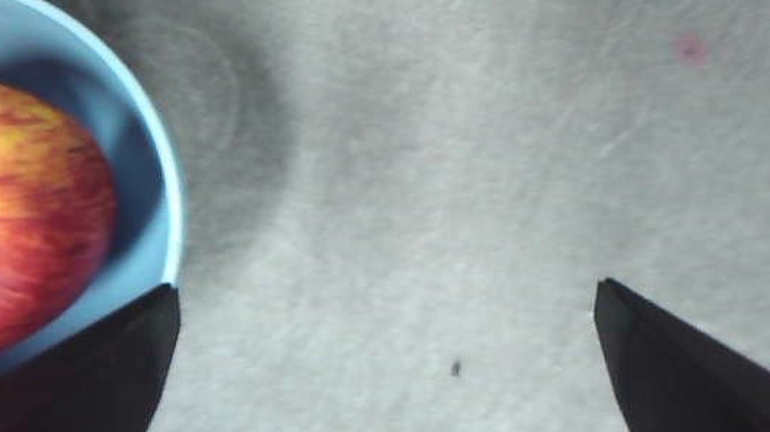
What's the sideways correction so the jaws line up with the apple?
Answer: 8.5 cm left.
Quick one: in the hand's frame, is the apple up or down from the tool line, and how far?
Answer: 0.9 cm up.
